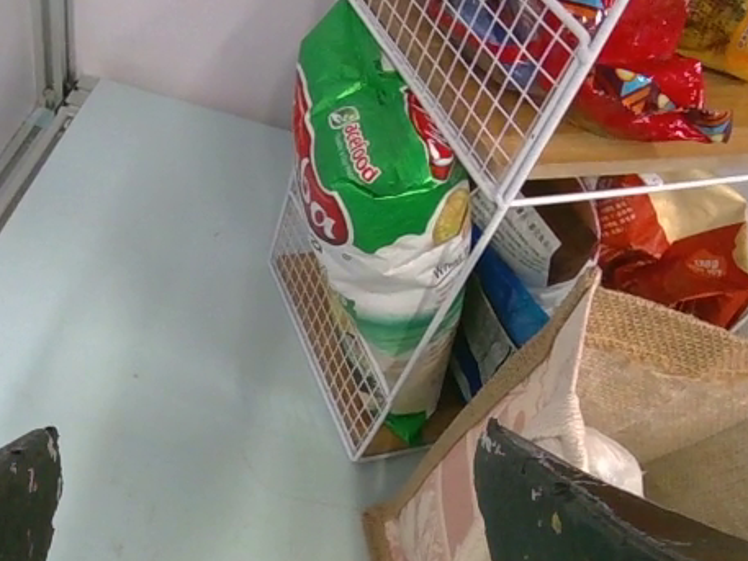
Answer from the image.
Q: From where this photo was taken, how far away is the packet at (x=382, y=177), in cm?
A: Around 32.0 centimetres
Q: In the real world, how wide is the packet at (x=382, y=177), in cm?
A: Around 8.8 centimetres
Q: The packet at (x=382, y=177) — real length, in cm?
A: Around 24.5 centimetres
